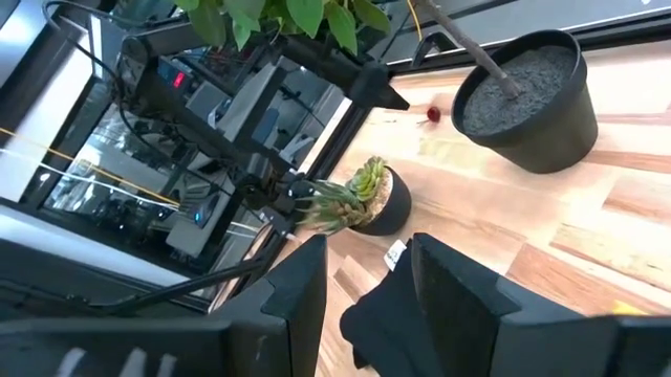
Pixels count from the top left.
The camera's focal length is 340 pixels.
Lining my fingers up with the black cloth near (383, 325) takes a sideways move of 3.6 centimeters to the right.
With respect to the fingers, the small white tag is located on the right.
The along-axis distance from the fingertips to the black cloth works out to 21.2 centimeters.
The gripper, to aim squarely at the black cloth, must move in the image down.
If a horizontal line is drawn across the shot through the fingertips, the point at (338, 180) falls above it.
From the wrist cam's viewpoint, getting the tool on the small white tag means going down.
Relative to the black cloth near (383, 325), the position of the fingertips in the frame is higher.
